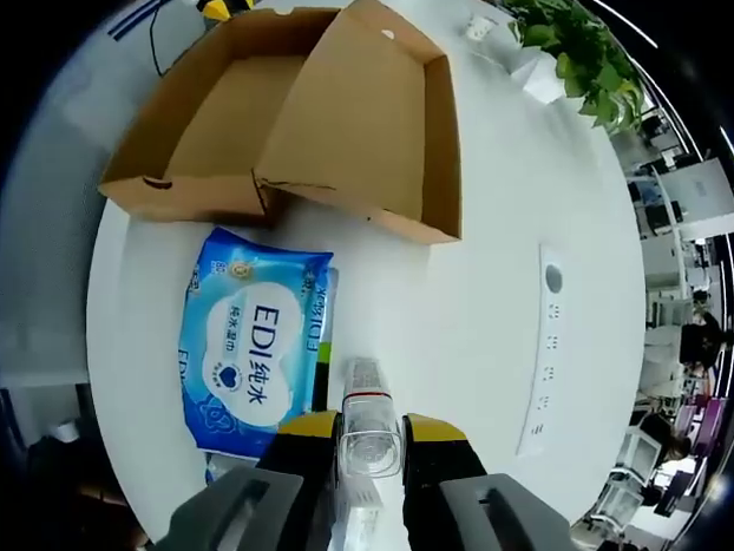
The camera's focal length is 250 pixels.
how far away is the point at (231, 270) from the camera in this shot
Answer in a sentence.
It's 162 mm away.

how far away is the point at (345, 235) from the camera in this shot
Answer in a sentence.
It's 221 mm away.

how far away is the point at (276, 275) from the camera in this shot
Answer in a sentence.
It's 171 mm away.

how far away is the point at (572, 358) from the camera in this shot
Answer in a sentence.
It's 269 mm away.

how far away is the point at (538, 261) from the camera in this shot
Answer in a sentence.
It's 270 mm away.

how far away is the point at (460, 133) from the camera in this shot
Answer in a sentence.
It's 272 mm away.

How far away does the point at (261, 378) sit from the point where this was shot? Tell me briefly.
Approximately 158 mm.

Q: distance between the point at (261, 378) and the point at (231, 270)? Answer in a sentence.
The distance is about 81 mm.

